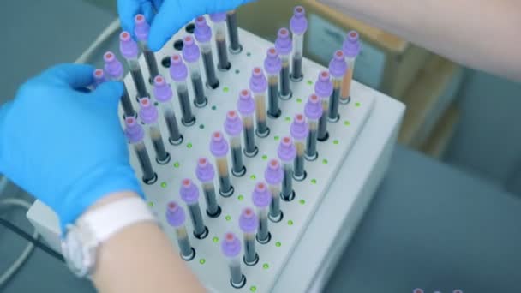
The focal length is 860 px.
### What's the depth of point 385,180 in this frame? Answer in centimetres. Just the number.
82.4

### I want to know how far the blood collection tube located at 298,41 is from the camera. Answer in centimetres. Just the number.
74.3

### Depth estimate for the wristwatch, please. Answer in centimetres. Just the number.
60.2

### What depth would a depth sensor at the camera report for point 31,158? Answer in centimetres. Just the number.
65.1

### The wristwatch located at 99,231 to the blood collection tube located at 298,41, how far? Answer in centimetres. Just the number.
25.2

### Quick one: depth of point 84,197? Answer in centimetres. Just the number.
62.0

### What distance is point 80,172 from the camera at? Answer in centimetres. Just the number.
63.2

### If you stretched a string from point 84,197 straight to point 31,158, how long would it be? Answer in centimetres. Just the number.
6.3

